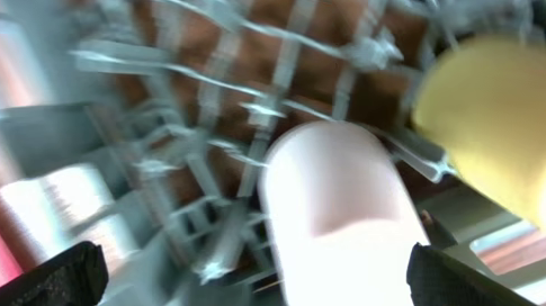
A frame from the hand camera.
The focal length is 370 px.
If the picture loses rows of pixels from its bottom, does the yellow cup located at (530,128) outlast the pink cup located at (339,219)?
Yes
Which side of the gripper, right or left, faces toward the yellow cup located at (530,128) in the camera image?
Right
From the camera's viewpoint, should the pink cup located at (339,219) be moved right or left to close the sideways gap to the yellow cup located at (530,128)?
Right
